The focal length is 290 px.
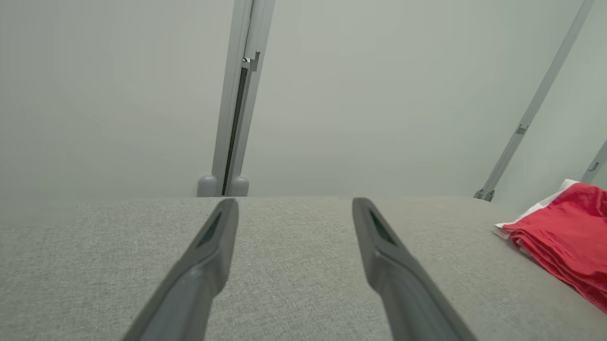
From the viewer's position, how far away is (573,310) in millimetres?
253

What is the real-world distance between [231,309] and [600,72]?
1.318 metres

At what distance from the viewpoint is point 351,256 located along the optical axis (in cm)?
25.0

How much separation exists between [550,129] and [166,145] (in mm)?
1265

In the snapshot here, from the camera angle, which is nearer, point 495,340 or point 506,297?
point 495,340

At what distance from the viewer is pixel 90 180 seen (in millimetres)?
512

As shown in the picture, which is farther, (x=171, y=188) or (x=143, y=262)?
(x=171, y=188)

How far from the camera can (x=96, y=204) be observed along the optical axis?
0.811 ft

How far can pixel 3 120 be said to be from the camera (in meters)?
0.421

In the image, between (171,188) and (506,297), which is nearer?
(506,297)

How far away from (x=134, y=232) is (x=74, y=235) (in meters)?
0.038

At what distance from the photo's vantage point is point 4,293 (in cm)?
14.2

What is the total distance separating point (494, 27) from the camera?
77.5cm

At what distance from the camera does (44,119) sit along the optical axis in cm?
44.4

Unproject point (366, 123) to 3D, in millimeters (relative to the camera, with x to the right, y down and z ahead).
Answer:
(157, -119, 732)

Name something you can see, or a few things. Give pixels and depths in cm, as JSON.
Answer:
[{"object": "garment", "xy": [589, 246], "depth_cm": 32.2}]

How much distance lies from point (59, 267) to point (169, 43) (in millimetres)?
418

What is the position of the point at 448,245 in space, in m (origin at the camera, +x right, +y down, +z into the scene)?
(0.162, 0.083, 0.317)
